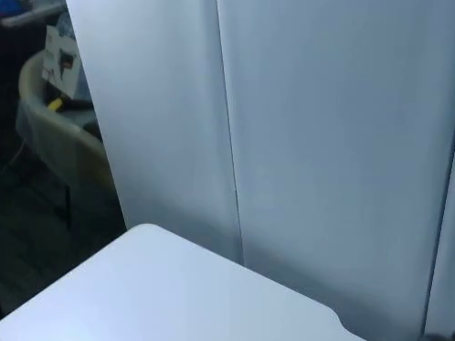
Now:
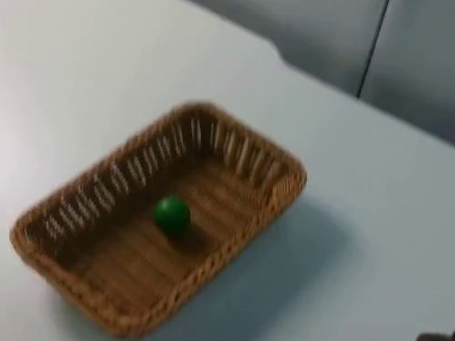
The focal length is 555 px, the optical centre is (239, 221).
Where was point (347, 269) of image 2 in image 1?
out of view
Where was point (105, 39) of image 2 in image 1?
[190, 314]
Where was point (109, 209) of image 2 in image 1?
out of view
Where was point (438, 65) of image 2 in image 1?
out of view
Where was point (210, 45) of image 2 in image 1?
[280, 311]
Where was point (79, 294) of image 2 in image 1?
out of view
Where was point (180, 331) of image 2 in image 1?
out of view
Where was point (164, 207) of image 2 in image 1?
out of view
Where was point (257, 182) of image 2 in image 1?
out of view
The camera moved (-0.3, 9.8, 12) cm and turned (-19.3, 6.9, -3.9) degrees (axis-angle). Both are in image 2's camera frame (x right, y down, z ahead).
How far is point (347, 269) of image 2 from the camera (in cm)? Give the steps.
In image 1: out of view, so can't triangulate
Estimated depth ≈ 65.5 cm
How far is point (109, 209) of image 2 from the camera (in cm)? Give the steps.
In image 1: out of view, so can't triangulate
Estimated depth ≈ 65.5 cm
